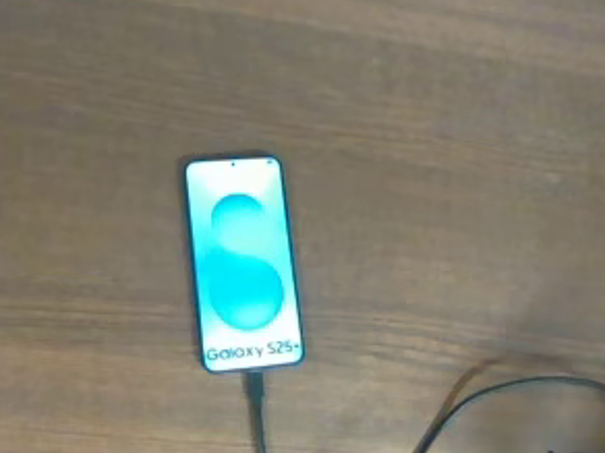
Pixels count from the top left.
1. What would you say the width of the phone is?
7.5 cm
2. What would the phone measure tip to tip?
15.8 cm
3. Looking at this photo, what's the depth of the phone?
49.6 cm
